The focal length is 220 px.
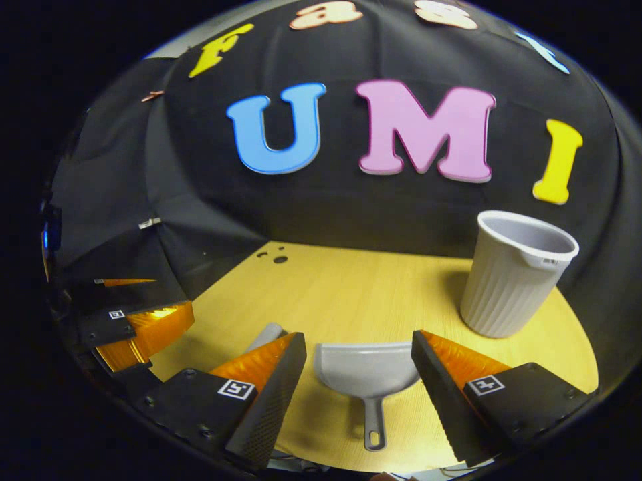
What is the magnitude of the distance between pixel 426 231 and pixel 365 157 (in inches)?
12.47

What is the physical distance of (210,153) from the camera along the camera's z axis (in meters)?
0.668

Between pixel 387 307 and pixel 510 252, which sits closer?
pixel 510 252

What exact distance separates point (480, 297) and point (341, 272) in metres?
0.425

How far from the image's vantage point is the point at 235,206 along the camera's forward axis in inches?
31.59

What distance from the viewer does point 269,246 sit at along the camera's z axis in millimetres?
908

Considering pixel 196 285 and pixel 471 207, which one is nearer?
pixel 471 207

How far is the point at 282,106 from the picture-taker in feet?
1.621

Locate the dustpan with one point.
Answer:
(366,371)

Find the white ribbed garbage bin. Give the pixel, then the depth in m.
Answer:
(512, 278), 0.247 m

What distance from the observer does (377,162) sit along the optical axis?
522mm

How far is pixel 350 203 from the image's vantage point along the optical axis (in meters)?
0.637

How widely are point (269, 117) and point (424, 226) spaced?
60.8cm

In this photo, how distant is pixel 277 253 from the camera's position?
2.745 feet

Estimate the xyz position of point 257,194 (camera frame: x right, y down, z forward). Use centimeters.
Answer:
(-22.8, -18.6, 72.5)

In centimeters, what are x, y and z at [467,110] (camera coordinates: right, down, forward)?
(33.2, -36.7, 33.3)

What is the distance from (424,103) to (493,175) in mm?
282

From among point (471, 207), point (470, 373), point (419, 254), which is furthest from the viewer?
point (419, 254)

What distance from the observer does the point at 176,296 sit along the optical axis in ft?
2.740
